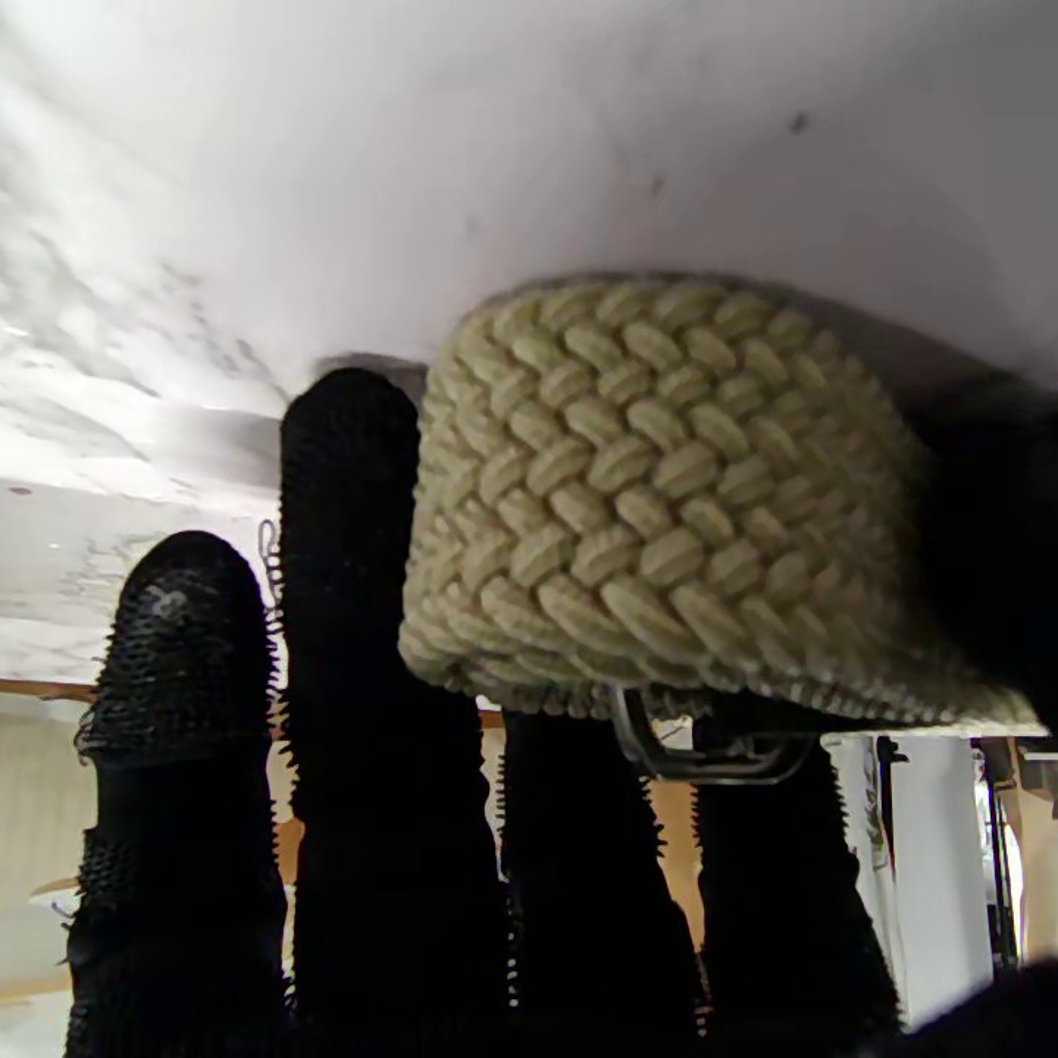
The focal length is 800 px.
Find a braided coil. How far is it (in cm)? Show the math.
Position in the image: (675, 460)
Endpoints: (716, 689), (732, 290)
Span in the image = √((732 - 716)² + (689 - 290)²) = 399 px
Physical span ≈ 3.3 cm
Depth = focal length × physical span / span in the image = 800 × 3.3 / 399 = 6.6 cm
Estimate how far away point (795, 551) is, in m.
0.064
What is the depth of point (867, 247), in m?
0.065
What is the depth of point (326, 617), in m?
0.080
